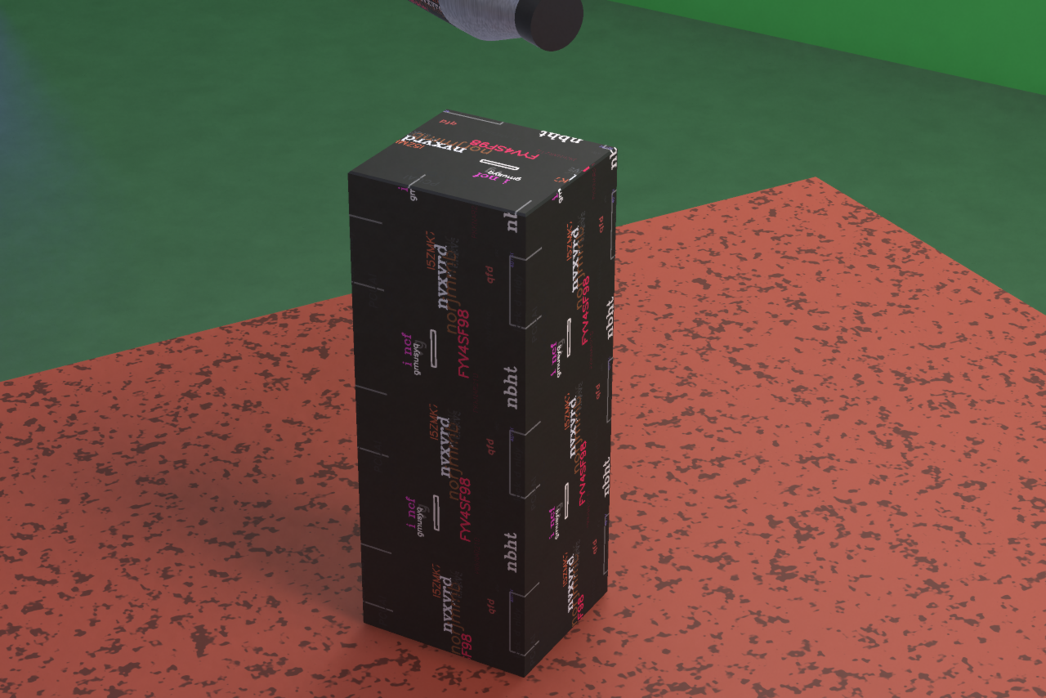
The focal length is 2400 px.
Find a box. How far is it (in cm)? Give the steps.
Pixel: (484, 384)
Endpoints: (471, 658), (483, 117)
Apparent size = sqrt((483 - 471)^2 + (658 - 117)^2) = 541 px
Real size: about 21.0 cm
Distance from the camera = focal length * real size / apparent size = 2400 * 21.0 / 541 = 93.2 cm
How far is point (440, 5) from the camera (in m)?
1.144
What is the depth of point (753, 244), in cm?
126.1
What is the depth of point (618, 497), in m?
1.040
